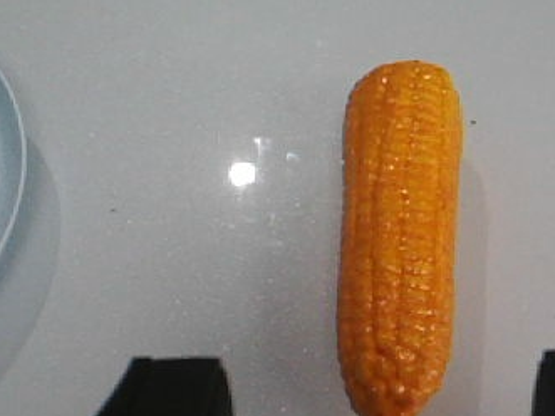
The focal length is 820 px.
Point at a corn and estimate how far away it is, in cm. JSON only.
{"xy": [404, 111], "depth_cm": 29.1}
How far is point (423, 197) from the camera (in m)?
0.278
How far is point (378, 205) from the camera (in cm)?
27.7
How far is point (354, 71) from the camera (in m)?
0.355
